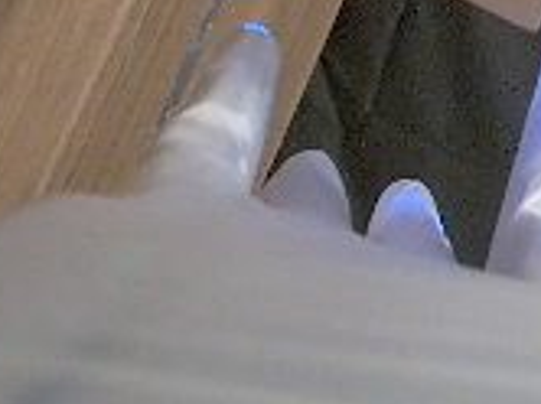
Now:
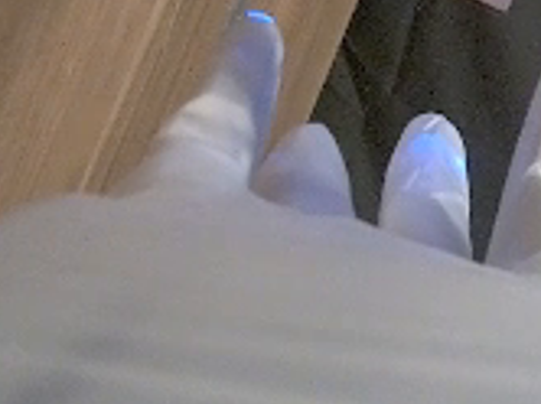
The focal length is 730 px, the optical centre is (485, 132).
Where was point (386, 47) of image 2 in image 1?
[365, 61]
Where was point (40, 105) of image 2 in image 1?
out of view
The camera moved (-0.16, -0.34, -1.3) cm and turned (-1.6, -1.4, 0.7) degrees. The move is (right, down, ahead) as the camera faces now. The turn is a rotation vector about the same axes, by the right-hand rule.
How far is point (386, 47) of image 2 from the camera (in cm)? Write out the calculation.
In image 1: (365, 61)
Lens distortion: small, but non-square pixels can throw off triangulation
Depth ≈ 68.2 cm
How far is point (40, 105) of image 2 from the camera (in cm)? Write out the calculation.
In image 1: out of view, so can't triangulate
Depth ≈ 28.7 cm
